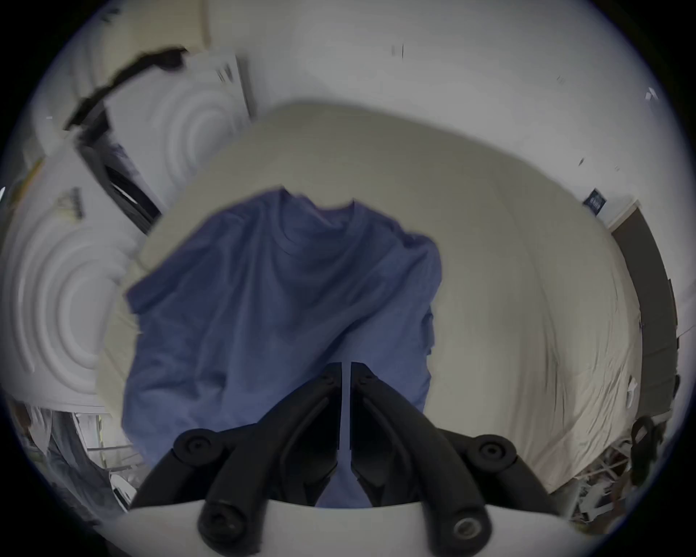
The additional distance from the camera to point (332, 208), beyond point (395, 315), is 0.072 meters.
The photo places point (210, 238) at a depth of 0.298 meters.
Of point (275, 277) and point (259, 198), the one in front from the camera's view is point (275, 277).
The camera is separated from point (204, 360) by 0.221 meters.
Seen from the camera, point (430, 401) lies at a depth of 0.220 meters.
